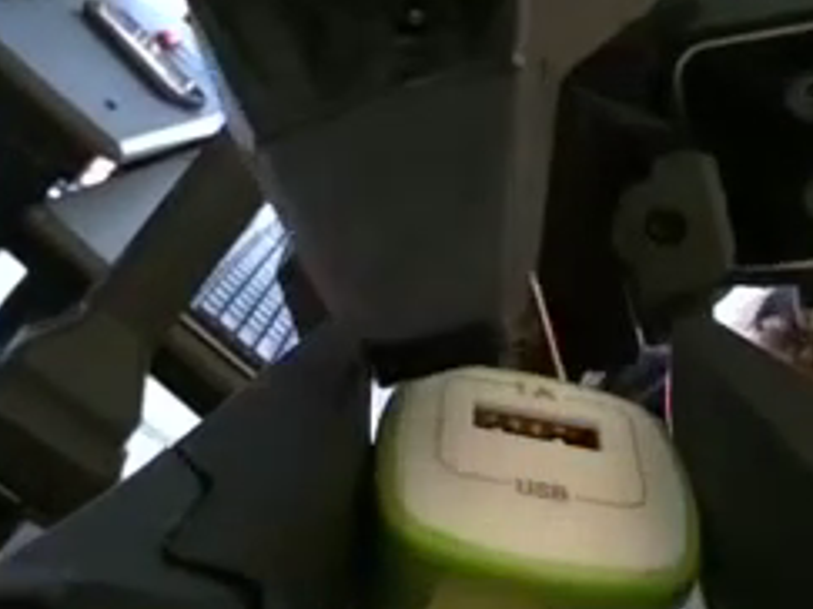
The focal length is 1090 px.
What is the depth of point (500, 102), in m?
0.107
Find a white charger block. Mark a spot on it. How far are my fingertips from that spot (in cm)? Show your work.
Where the fingertips would meet: at (515, 364), depth: about 11.0 cm
White charger block: at (526, 570), depth: about 8.2 cm
Ahead = object depth - fingertip depth = 8.2 - 11.0 = -2.8 cm
Right of the fingertips: about -0.2 cm
Down from the fingertips: about 1.1 cm
Distance = sqrt(ahead^2 + right^2 + down^2) = sqrt((-2.8)^2 + (-0.2)^2 + 1.1^2) = 3.0 cm
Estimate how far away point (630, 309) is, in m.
0.177
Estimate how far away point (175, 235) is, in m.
0.524
